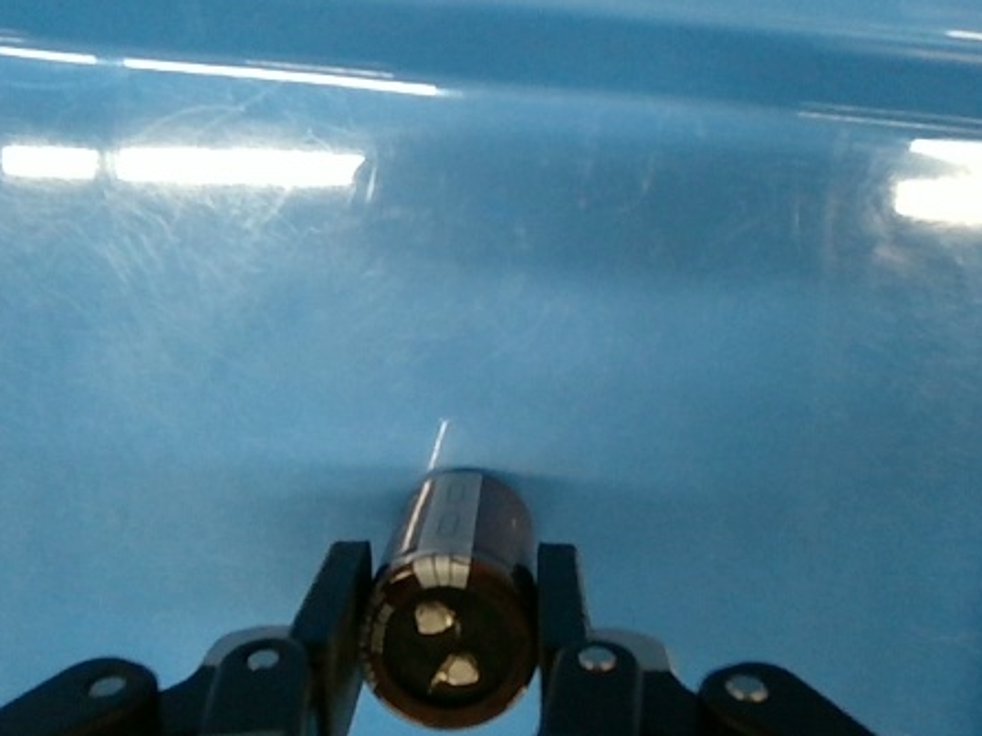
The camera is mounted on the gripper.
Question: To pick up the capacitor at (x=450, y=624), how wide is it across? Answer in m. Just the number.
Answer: 0.027

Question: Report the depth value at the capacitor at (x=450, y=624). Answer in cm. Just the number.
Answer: 14.0

